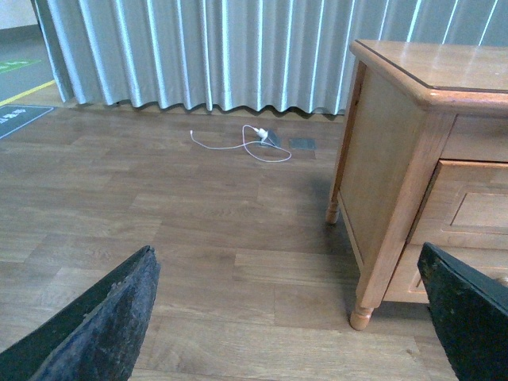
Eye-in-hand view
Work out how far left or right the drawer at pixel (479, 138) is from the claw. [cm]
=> right 28
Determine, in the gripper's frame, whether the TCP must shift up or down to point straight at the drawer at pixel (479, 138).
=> down
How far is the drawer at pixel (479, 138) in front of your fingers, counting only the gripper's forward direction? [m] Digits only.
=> 0.31
